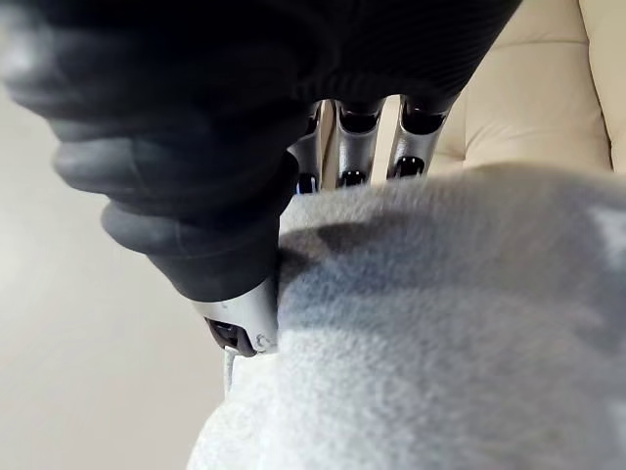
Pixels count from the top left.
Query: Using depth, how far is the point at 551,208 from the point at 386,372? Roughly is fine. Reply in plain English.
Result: 3 inches
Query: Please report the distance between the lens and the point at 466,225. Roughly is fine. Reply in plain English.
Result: It's 4 inches away.
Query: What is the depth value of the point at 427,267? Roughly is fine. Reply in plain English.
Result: That's 4 inches.
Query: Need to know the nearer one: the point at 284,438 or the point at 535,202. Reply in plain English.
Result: Going with the point at 284,438.
